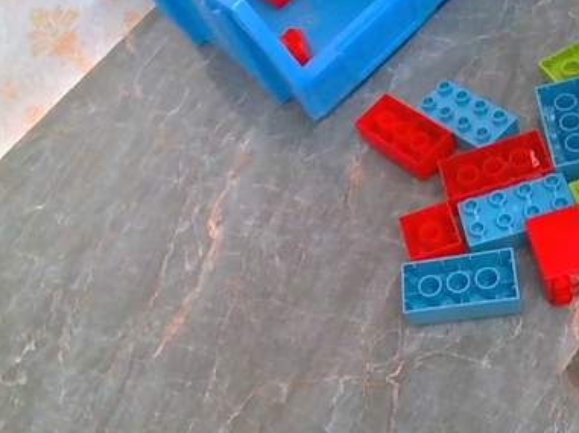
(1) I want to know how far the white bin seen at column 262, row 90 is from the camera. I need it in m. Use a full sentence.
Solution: I can't answer that: there isn't a white bin in the photo.
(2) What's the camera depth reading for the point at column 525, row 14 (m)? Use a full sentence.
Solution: The estimated depth of the point at column 525, row 14 from the camera is 0.434 m.
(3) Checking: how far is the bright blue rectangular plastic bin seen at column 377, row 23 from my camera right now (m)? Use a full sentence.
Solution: In this image, the depth of the bright blue rectangular plastic bin seen at column 377, row 23 is roughly 0.420 m.
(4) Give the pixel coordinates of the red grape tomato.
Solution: I can't see the red grape tomato here.
